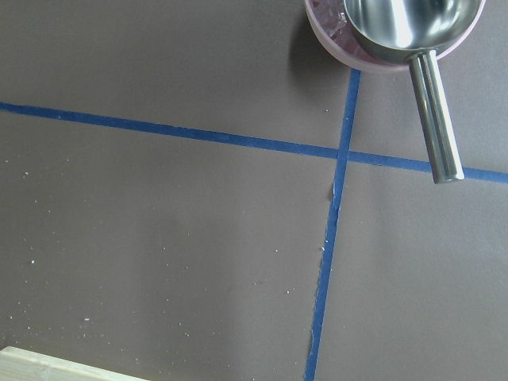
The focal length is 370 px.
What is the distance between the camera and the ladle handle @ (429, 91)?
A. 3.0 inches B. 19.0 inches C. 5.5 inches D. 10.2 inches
D.

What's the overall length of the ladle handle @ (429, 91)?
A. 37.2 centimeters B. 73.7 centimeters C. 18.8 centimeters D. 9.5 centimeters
D.

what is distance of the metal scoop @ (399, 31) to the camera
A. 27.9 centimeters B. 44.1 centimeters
A.

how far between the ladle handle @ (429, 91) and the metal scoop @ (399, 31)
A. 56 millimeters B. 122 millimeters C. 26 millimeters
A.

